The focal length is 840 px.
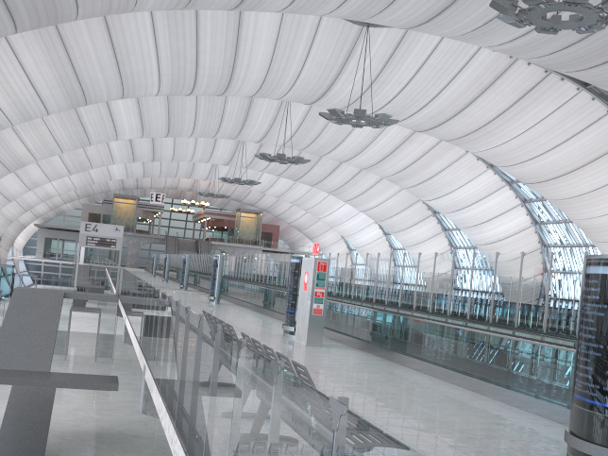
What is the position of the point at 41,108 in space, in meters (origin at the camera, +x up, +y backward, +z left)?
(6.40, -45.71, 14.07)

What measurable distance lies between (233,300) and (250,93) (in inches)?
768

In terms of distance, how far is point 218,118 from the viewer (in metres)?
63.7

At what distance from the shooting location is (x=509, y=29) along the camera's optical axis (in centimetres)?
3318

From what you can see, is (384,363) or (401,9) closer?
(384,363)

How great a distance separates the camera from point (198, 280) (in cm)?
4757

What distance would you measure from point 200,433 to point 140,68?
134 ft

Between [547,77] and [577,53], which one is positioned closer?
[577,53]

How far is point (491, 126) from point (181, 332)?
4445cm

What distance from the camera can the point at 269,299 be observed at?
27.5m

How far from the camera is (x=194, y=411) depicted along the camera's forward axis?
614cm

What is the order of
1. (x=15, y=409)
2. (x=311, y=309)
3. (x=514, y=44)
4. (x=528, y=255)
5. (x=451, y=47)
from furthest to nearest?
(x=451, y=47)
(x=514, y=44)
(x=15, y=409)
(x=311, y=309)
(x=528, y=255)

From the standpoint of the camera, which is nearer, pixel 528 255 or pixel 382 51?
pixel 528 255

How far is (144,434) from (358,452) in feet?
97.3

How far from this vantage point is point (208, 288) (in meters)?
43.2

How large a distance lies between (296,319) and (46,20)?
17.5 meters

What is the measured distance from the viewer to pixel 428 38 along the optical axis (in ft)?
143

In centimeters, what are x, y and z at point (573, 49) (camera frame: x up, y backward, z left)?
(717, -3374, -1085)

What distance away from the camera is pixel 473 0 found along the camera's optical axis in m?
31.0

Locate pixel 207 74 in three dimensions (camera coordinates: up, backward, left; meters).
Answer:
(8.33, -46.09, 5.24)

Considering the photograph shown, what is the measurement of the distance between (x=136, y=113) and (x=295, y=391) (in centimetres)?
6040

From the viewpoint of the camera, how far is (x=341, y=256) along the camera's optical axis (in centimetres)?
2533

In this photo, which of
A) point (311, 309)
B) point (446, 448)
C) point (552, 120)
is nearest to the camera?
point (446, 448)
